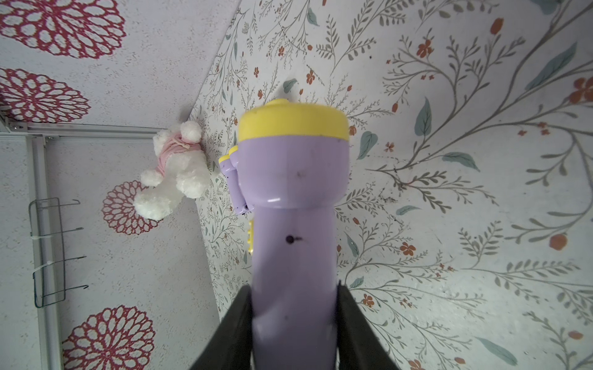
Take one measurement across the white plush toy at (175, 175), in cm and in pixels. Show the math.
True size: about 25.4 cm
Edges: (162, 218), (193, 121)
Size in pixels = sqrt((193 - 162)^2 + (218 - 121)^2) = 102 px
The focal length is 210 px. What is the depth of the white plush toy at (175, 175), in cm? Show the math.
Distance = focal length * true size / size in pixels = 210 * 25.4 / 102 = 52.3 cm
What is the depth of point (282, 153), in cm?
7.2
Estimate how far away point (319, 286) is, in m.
0.08
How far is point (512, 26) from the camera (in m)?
0.15
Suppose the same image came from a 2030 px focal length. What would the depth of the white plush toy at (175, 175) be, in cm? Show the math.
Distance = focal length * true size / size in pixels = 2030 * 25.4 / 102 = 505.5 cm
